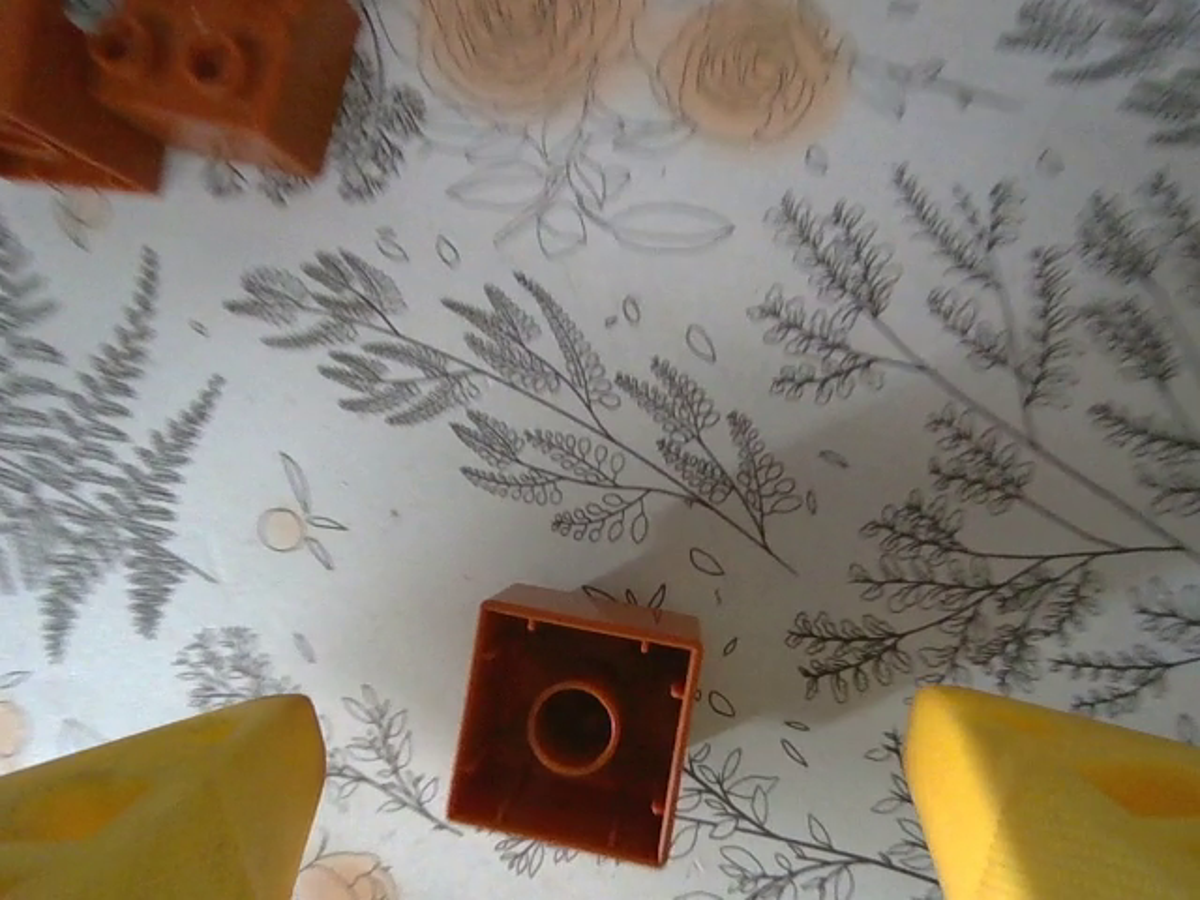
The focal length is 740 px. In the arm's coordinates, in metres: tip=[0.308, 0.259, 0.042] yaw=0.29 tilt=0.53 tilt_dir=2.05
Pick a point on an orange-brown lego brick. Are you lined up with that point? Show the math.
Orange-brown lego brick: at (60, 139)
Going straight down, the gripper lands at: (626, 692)
Error right in the picture ~ -0.088 m
Error up in the picture ~ 0.088 m
Picture right, in the arm's axes = (cos(yaw), sin(yaw)) = (cos(0.29), sin(0.29)) = (0.958, 0.286)
Picture up, in the arm's axes = (-sin(yaw), cos(yaw)) = (-0.286, 0.958)
Move = error right * picture right + error up * picture up = -0.088 * (0.958, 0.286) + 0.088 * (-0.286, 0.958) = (-0.109, 0.059) m
Target = tip + move = (0.308, 0.259) + (-0.109, 0.059) = (0.199, 0.318) m
Length of the move = sqrt((-0.109)**2 + 0.059**2) = 0.124 m
Lined up (within 0.02 m)? 0.124 >= 0.02, so no
